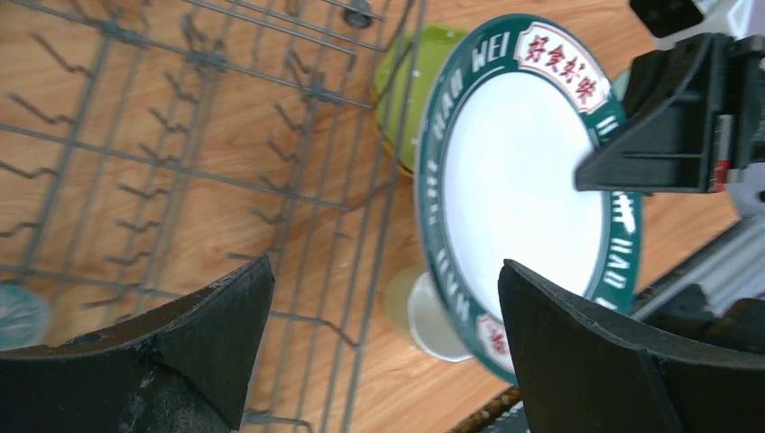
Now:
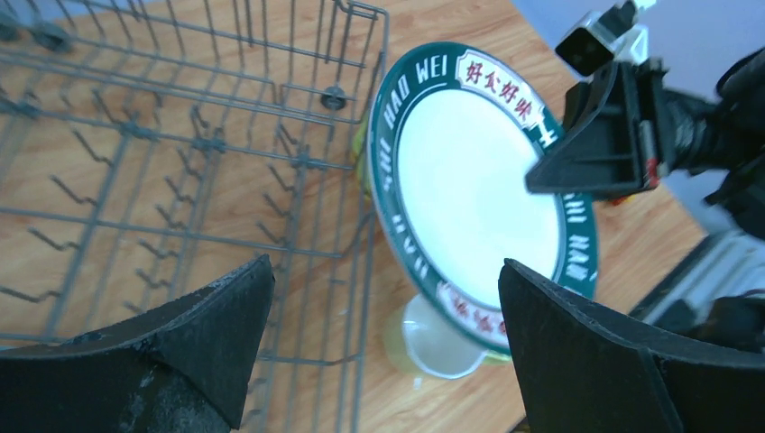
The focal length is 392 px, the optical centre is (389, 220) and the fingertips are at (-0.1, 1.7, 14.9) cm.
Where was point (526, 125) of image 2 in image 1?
[585, 109]
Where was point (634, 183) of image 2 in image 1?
[697, 188]
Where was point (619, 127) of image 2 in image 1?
[693, 117]
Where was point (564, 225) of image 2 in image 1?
[612, 230]
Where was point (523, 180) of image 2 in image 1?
[572, 176]
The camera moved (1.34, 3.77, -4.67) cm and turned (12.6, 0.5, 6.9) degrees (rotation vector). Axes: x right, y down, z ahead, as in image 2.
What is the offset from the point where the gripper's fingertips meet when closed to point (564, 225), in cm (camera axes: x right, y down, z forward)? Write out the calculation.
Same point in image 1: (612, 230)
Lens distortion: small
Without the rotation = (612, 230) rotated by (-12.6, -0.5, -6.9) degrees = (617, 290)
Shift in y = 290 - 225 = 65 px
Pixels from centre = 290 - 220 = 70 px
Depth = (focal length * move down - pixels from centre * move ahead) / shift = (392 * 3.77 - 70 * (-4.67)) / 65 = (1477.84 - (-326.9)) / 65 = 1804.74 / 65 = 27.8 cm
Right of the camera = (x - centre x) * depth / focal length = (564 - 389) * 27.8 / 392 = 12.4 cm
Down from the camera = (y - centre y) * depth / focal length = (225 - 220) * 27.8 / 392 = 0.4 cm
Offset = (right, down, depth) - fingertips = (12.4, 0.4, 27.8) - (-0.1, 1.7, 14.9) = (12.5, -1.3, 12.9) cm
Between the fingers? no
